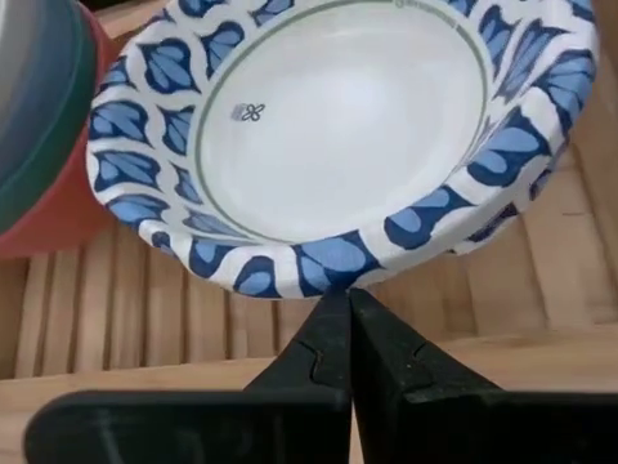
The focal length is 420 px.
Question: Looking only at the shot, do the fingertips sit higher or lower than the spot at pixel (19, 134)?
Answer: lower

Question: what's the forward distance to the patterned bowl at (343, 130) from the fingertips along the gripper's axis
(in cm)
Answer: 7.4 centimetres

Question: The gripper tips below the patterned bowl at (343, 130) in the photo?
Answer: yes

